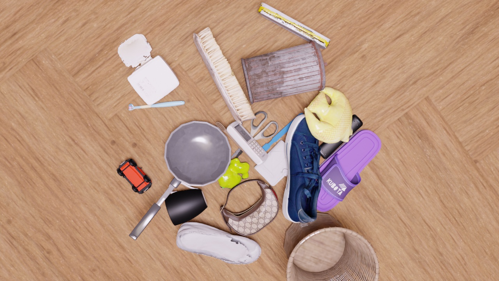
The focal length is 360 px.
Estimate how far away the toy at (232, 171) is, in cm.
100.2
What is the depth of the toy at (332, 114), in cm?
96.2
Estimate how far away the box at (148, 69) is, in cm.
94.2
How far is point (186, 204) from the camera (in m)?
0.946
